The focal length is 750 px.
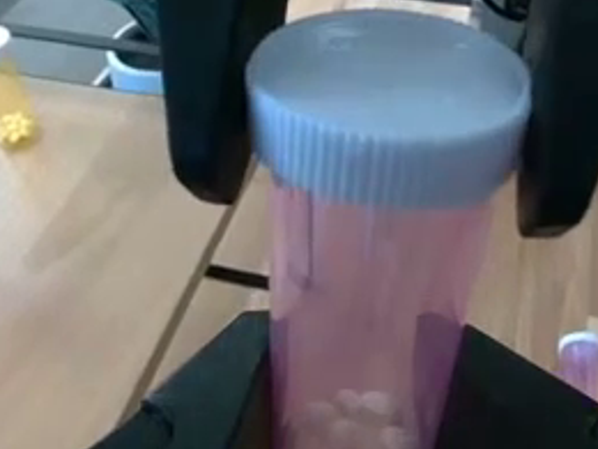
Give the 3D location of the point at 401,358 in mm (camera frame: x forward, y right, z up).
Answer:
(82, 11, -15)

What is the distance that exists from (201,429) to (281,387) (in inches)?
0.88

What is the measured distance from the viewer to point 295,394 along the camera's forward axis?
0.292 ft

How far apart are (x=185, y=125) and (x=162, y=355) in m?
0.252

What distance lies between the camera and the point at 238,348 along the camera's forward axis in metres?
0.091

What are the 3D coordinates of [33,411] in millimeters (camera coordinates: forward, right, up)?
(291, -104, -73)

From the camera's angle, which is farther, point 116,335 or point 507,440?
point 116,335

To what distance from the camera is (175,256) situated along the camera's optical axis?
34.8 centimetres

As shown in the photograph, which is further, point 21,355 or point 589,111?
point 21,355

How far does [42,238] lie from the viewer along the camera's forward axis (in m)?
0.358

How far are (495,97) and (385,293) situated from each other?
0.022 metres

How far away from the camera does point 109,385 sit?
29.9 centimetres

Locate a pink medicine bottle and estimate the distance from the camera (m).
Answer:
[362,341], 0.080 m

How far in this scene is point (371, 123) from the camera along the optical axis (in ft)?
0.220

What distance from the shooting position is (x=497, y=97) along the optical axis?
0.235 ft

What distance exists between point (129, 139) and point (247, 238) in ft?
0.554

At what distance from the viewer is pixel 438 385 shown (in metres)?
0.088
